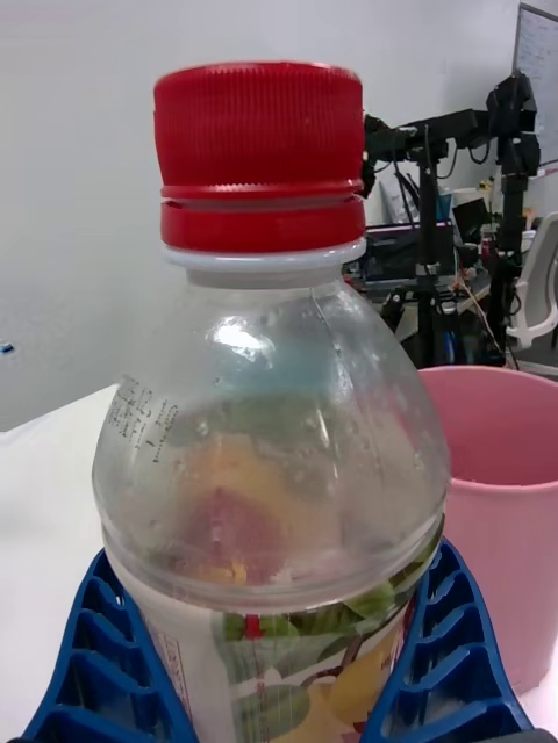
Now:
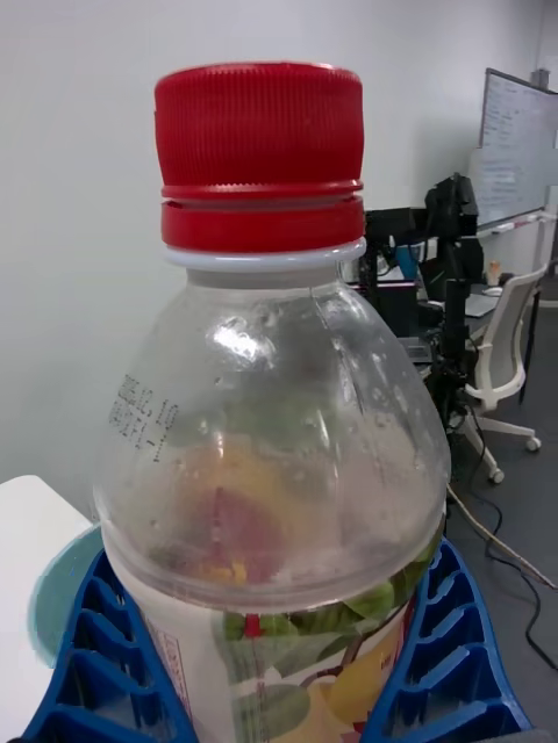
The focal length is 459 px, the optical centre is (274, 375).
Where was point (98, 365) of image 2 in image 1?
[156, 307]
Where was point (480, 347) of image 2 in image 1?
[516, 285]
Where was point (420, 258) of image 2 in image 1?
[452, 203]
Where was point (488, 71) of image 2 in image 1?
[521, 6]
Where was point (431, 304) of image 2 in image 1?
[467, 245]
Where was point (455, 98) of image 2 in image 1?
[484, 40]
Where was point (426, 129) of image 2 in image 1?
[454, 75]
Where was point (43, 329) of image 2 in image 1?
[108, 271]
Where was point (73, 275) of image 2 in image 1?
[133, 221]
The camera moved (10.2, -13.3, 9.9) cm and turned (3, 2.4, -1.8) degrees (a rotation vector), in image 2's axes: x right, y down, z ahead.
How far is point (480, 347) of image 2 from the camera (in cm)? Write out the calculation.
In image 1: (516, 285)
Lens distortion: small
Without the rotation = (516, 285) rotated by (-3, -2.4, 1.8) degrees = (492, 318)
Parallax in y = 318 - 347 = -29 px
Pixels from centre = 318 - 375 = -57 px
Depth = (focal length · move down - pixels from centre · move ahead) / parallax = (459 · (-13.3) - (-57) · 9.9) / (-29) = (-6104.7 - (-564.3)) / (-29) = -5540.4 / (-29) = 191.0 cm
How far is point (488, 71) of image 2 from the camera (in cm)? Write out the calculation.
In image 1: (521, 6)
Lens distortion: too large to triangulate
Depth by eye ≈ 262.8 cm
